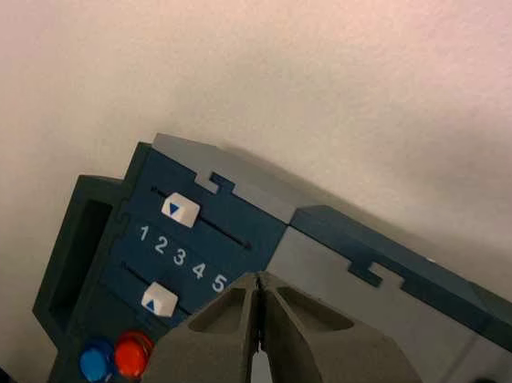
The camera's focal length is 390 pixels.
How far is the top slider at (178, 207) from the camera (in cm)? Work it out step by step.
Actual size ≈ 2.0 cm
Edges: (164, 200), (197, 217)
Size in pixels = √((197 - 164)² + (217 - 200)²) = 37 px
Distance = focal length · actual size / size in pixels = 390 · 2.0 / 37 = 21.1 cm
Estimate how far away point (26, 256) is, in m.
0.420
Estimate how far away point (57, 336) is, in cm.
28.1
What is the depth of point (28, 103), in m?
0.408
